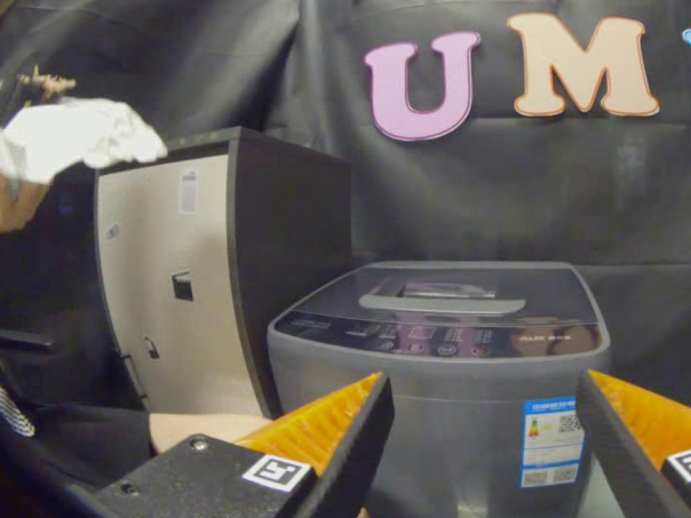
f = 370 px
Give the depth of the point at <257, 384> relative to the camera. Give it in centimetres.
41.3 centimetres
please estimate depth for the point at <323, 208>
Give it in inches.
22.5 inches
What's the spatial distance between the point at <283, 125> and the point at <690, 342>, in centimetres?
125.4 centimetres
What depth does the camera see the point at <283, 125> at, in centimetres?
99.2 centimetres
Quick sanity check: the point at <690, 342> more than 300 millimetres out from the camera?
yes
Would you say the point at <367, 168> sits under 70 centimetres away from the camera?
no
